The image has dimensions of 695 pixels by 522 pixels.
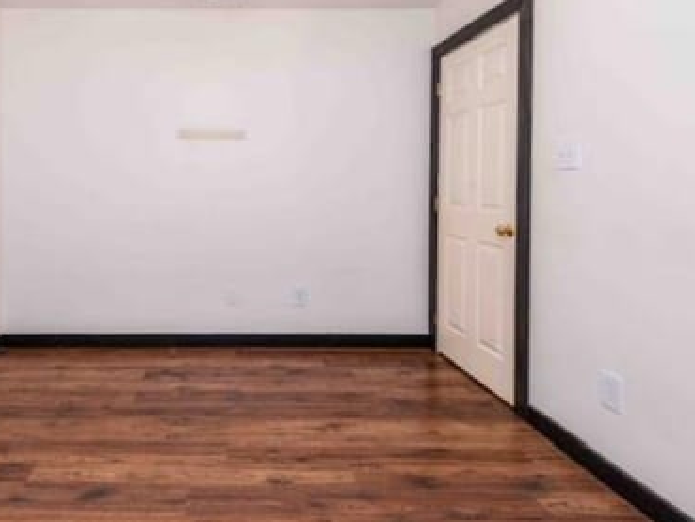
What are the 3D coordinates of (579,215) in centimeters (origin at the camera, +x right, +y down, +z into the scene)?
(93, -19, 226)

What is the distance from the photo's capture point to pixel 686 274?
1.77 meters

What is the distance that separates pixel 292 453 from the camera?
2311 mm

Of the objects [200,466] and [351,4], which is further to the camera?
[351,4]

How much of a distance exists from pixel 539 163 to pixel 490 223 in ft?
1.72

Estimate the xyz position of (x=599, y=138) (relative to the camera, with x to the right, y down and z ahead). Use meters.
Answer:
(0.96, -0.48, 2.11)

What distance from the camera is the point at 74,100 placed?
134 inches

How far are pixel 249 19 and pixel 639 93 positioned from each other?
8.09 feet

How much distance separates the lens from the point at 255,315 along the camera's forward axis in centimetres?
368

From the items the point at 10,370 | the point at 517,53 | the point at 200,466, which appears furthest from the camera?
the point at 10,370

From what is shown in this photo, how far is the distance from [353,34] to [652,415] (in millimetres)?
2749

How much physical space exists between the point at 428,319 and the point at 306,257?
0.93 metres

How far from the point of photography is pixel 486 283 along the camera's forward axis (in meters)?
3.01

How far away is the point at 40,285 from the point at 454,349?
8.96 ft

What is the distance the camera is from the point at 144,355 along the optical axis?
347 centimetres

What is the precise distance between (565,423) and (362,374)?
1202 millimetres

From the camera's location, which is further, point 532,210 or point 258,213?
point 258,213

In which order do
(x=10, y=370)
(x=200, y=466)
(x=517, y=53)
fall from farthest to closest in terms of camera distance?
1. (x=10, y=370)
2. (x=517, y=53)
3. (x=200, y=466)

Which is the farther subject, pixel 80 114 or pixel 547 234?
pixel 80 114

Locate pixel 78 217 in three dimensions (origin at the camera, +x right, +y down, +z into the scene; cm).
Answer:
(-181, -29, 348)

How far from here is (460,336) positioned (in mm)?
3347

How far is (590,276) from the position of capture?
2215mm

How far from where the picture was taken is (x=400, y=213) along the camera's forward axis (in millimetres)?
3687
